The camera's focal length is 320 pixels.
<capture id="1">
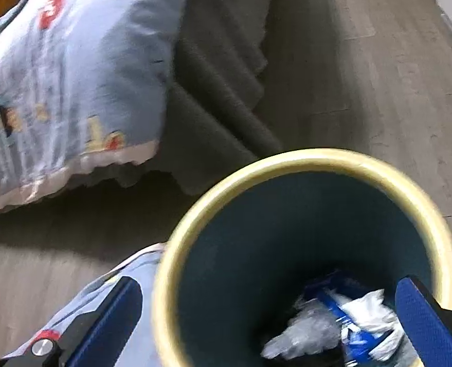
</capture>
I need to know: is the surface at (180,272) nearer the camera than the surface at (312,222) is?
yep
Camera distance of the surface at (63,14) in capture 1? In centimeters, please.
33.1 cm
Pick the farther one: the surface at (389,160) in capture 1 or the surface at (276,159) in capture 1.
the surface at (389,160) in capture 1
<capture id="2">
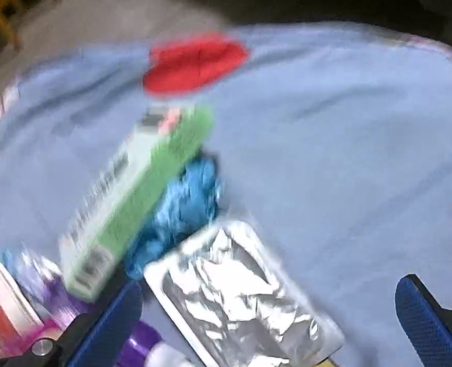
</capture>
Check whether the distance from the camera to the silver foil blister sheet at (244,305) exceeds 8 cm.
yep
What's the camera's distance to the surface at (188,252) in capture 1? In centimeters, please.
30.5 cm
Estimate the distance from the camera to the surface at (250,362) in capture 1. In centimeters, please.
33.4 cm
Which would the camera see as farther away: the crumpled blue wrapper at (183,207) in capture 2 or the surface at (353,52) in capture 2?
the surface at (353,52) in capture 2
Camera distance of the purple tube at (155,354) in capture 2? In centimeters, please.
14.8 cm
